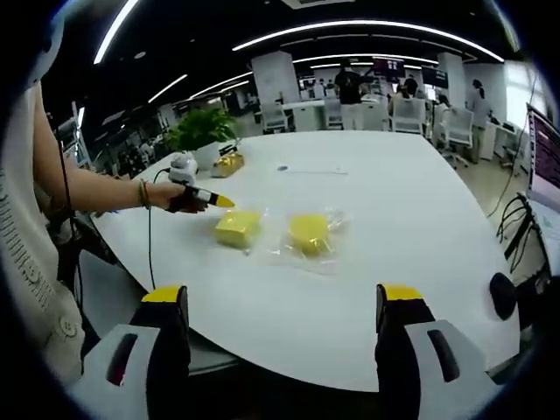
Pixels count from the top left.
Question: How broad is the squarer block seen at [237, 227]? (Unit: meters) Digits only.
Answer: 0.106

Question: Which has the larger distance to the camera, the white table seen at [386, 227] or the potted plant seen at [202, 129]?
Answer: potted plant

